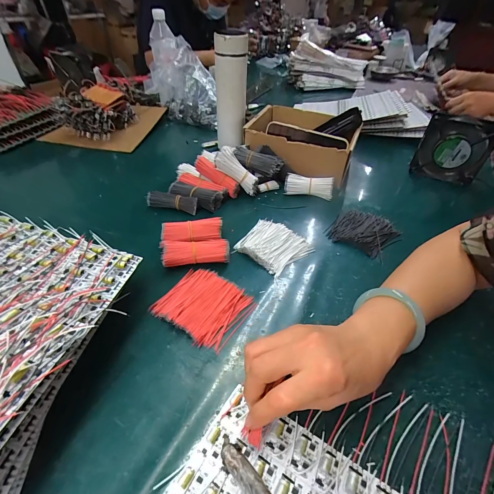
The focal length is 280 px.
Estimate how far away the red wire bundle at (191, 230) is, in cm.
42.3
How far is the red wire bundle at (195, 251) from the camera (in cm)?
38.9
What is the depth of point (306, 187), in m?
0.519
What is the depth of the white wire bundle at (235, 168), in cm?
51.2
